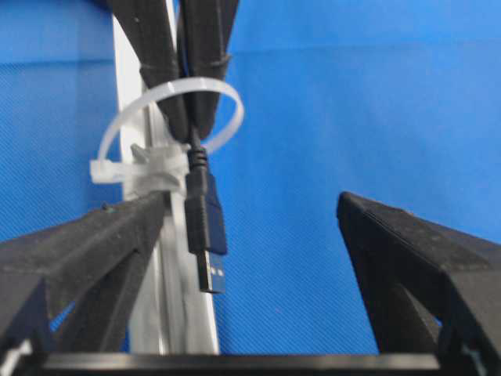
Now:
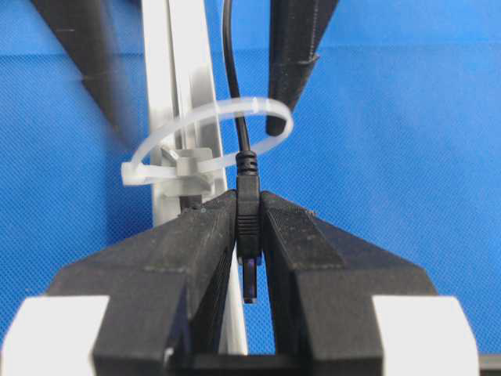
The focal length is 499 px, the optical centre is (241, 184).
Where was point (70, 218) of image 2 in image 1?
[45, 219]
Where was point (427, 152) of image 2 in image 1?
[401, 151]
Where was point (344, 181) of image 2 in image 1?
[319, 180]
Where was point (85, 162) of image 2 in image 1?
[62, 164]
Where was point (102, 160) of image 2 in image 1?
[79, 162]
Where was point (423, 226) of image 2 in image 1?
hidden
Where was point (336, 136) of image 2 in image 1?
[311, 137]
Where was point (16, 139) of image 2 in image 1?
out of view
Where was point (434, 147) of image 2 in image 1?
[409, 147]
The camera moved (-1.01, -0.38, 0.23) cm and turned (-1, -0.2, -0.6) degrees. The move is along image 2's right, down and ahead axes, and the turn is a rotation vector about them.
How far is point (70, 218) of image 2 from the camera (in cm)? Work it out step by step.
Match in image 1: (45, 219)
Lens distortion: small
With the camera's turn undone = (45, 219) rotated by (1, 0.2, 0.6) degrees = (47, 208)
Parallax in x = 47 - 70 = -23 px
Pixels from centre = 47 - 241 = -194 px
Depth = (focal length · move right - pixels from centre · move ahead) / parallax = (499 · (-1.01) - (-194) · 0.23) / (-23) = (-503.99 - (-44.62)) / (-23) = -459.37 / (-23) = 20.0 cm
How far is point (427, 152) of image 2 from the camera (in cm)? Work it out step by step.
Match in image 1: (401, 151)
Lens distortion: small
With the camera's turn undone = (401, 151) rotated by (1, 0.2, 0.6) degrees = (404, 144)
Parallax in x = 404 - 427 = -23 px
Pixels from centre = 404 - 241 = 163 px
Depth = (focal length · move right - pixels from centre · move ahead) / parallax = (499 · (-1.01) - 163 · 0.23) / (-23) = (-503.99 - 37.49) / (-23) = -541.48 / (-23) = 23.5 cm
